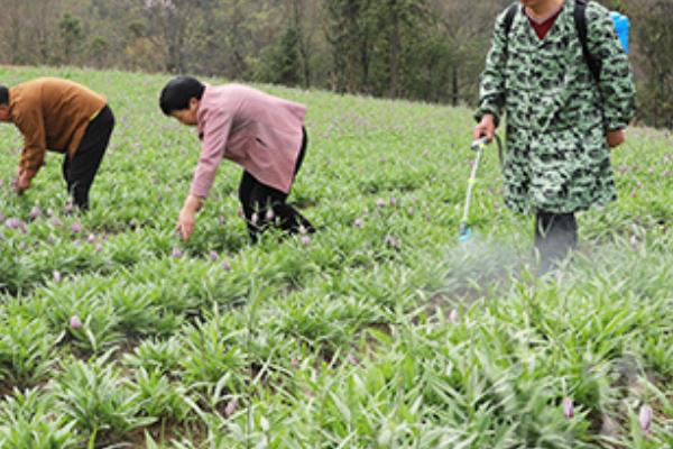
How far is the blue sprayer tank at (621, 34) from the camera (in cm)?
345.4
